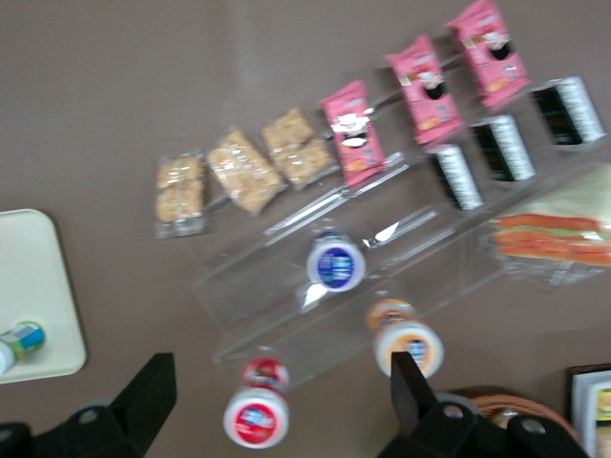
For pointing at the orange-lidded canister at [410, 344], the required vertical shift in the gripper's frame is down.
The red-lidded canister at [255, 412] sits 235 mm from the gripper's fingertips.
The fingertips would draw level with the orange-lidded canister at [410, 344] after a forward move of 176 mm.
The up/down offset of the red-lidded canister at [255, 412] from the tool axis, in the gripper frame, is 147 mm down.
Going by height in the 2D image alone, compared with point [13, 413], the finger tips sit higher.
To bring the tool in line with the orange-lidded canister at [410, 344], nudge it right.
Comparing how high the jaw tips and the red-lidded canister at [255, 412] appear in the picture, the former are higher.
